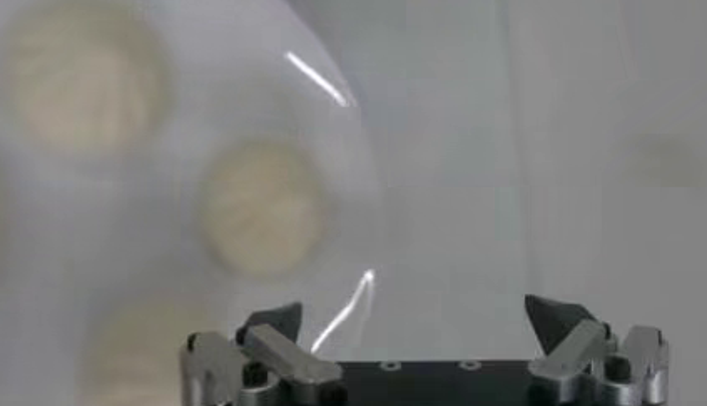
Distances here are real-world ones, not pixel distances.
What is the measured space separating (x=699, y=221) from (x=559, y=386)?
1.113 feet

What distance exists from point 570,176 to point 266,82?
28.9 centimetres

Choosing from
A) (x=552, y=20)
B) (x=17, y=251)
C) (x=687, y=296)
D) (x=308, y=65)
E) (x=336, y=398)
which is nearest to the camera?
(x=336, y=398)

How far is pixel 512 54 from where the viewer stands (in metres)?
0.536

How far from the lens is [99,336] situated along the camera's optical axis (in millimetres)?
302

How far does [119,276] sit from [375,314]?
18.1 centimetres

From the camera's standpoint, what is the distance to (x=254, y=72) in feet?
1.211

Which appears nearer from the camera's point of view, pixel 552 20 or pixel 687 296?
pixel 687 296

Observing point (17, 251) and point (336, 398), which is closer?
point (336, 398)

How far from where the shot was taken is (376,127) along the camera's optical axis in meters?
0.443

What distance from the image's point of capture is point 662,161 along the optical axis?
0.429 metres

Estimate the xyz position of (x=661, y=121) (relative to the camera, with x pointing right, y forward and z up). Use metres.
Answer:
(0.249, 0.427, 0.066)

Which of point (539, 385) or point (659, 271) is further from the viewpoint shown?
point (659, 271)

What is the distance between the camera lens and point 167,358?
0.320 metres

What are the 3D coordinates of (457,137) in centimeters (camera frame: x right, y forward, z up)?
(9.5, 50.0, 6.0)

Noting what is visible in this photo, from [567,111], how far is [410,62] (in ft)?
0.500

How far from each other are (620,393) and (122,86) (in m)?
0.295

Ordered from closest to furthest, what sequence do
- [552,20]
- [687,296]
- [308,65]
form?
[308,65] → [687,296] → [552,20]

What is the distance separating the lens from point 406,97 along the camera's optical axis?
467 millimetres

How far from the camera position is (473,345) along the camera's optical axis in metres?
0.484

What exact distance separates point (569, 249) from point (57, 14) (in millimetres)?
431

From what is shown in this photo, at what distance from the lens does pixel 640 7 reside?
43.6cm

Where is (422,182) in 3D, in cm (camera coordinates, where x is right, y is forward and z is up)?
(5.9, 46.6, 1.7)
